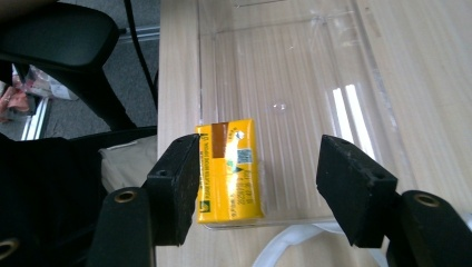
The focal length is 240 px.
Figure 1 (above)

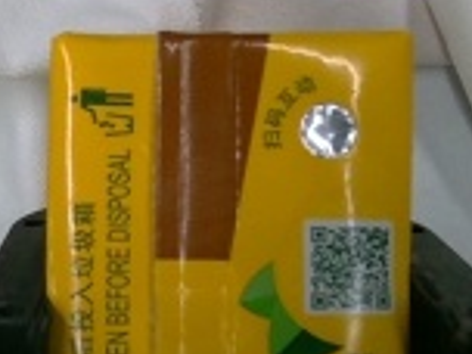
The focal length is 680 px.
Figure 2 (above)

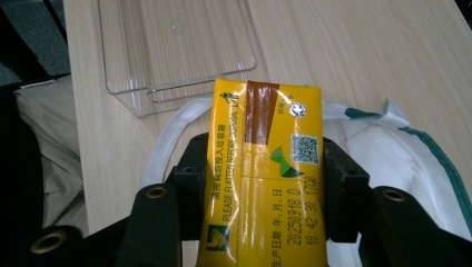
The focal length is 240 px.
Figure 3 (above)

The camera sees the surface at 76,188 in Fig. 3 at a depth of 37.0 cm.
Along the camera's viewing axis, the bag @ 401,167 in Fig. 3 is 27.2 cm out.
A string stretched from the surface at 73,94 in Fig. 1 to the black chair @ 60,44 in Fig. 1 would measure 93.5 cm.
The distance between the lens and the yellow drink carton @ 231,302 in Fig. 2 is 6.9 cm.
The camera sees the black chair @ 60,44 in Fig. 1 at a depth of 29.5 cm.
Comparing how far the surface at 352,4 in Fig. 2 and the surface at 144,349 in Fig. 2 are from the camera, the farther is the surface at 352,4 in Fig. 2.
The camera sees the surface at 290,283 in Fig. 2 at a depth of 7.0 cm.
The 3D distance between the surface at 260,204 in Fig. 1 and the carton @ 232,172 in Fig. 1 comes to 2.5 cm.
